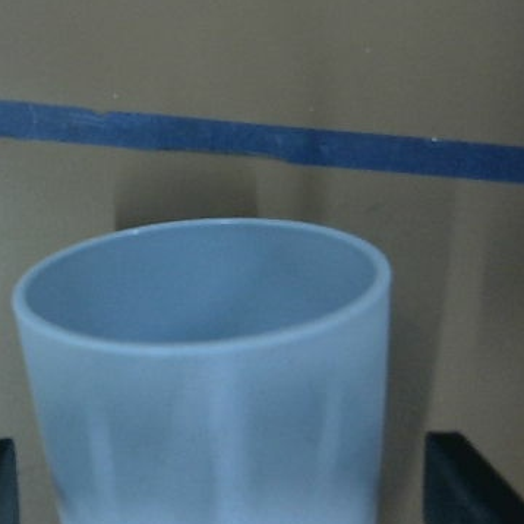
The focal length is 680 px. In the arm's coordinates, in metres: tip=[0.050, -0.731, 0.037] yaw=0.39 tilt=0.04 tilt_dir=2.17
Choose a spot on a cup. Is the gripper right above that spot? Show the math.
Cup: pixel (207, 354)
Going straight down, the gripper lands at: (215, 450)
Offset right in the picture ≈ -0.004 m
Offset up in the picture ≈ 0.031 m
Picture right, in the arm's axes = (cos(yaw), sin(yaw)) = (cos(0.39), sin(0.39)) = (0.925, 0.380)
Picture up, in the arm's axes = (-sin(yaw), cos(yaw)) = (-0.380, 0.925)
Move = offset right * picture right + offset up * picture up = -0.004 * (0.925, 0.380) + 0.031 * (-0.380, 0.925) = (-0.015, 0.027) m
New position = tip + move = (0.050, -0.731) + (-0.015, 0.027) = (0.035, -0.704) m
Length of the move = sqrt((-0.015)^2 + 0.027^2) = 0.031 m
Lined up (within 0.02 m)? 0.031 >= 0.02, so no
